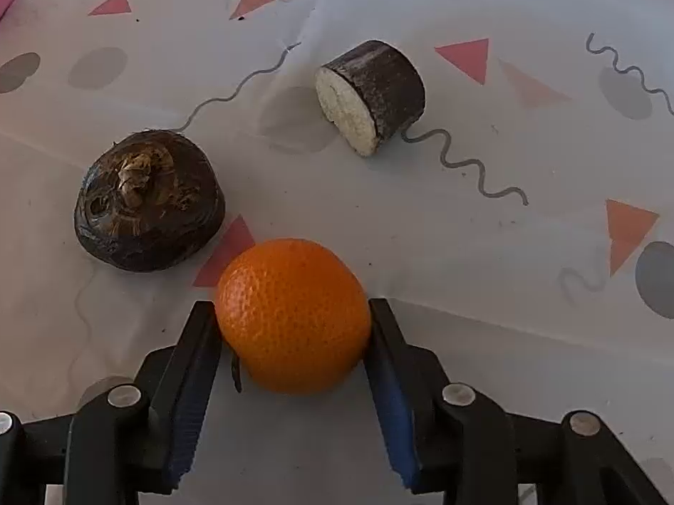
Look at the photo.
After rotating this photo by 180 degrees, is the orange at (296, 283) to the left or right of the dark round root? left
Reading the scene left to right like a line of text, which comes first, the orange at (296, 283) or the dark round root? the dark round root
